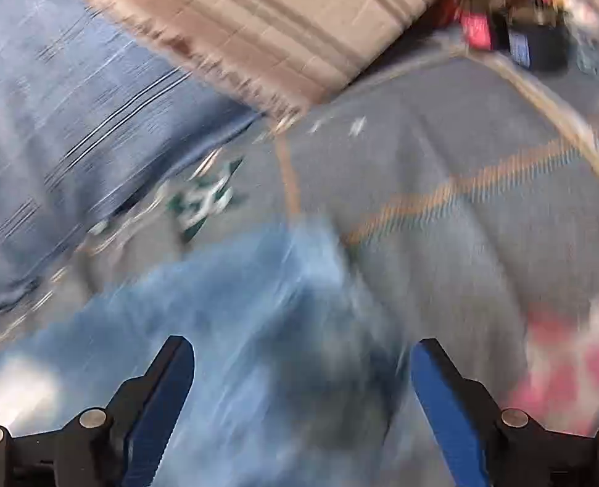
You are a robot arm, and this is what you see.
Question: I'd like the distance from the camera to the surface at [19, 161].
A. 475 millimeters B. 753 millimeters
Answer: A. 475 millimeters

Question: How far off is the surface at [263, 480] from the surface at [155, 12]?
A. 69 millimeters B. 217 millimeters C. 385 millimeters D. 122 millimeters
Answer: C. 385 millimeters

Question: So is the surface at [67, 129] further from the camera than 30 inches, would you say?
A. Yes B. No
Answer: B. No

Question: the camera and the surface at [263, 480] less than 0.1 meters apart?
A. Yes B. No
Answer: B. No

